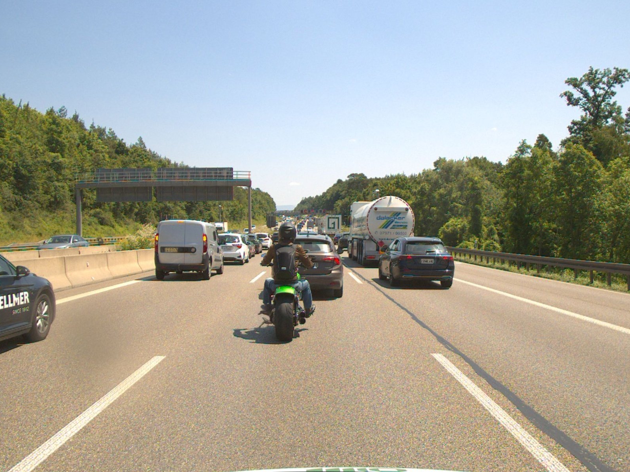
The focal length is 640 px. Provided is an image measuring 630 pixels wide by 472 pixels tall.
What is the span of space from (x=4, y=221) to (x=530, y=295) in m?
67.6

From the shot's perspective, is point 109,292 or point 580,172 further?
point 580,172

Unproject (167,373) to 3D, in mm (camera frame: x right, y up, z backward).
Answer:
(-1588, -1416, -6895)

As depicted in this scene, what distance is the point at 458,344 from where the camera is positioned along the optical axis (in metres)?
9.00

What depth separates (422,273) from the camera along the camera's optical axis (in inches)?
718

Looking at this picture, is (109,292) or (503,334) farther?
(109,292)

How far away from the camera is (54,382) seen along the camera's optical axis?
6386 millimetres

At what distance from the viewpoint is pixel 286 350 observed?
8.48 m

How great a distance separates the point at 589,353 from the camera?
8316 mm

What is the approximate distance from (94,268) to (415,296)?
965cm

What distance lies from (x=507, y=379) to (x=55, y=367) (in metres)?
4.97

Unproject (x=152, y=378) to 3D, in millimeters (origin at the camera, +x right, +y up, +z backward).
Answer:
(-1698, -1426, -6681)

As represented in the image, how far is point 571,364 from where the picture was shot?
763cm

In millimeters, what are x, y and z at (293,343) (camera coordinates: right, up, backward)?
(-296, -1436, -8895)

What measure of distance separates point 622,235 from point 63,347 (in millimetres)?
35503

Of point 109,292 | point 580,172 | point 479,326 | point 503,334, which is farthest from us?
point 580,172

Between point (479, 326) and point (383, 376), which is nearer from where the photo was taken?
point (383, 376)

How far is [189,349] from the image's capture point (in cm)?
834

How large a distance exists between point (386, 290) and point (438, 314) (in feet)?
17.6

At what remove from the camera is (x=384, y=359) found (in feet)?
25.7

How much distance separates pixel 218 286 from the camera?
60.5 ft

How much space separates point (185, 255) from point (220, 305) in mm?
7178

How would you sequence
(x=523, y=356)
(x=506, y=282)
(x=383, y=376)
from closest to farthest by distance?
(x=383, y=376) → (x=523, y=356) → (x=506, y=282)
